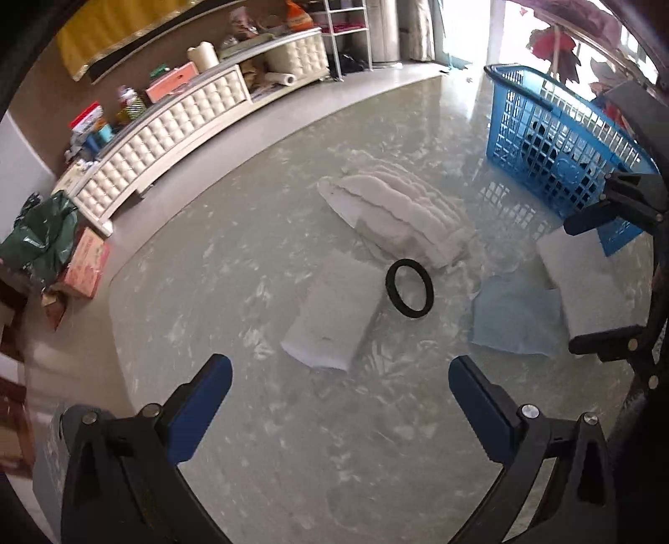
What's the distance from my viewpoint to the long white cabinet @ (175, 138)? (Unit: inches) 37.9 inches.
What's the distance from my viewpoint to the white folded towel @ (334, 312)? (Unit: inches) 7.8 inches.
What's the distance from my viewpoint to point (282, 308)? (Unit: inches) 8.4 inches.
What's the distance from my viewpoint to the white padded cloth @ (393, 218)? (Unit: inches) 9.1 inches.
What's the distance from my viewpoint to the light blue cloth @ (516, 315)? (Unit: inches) 7.0 inches.
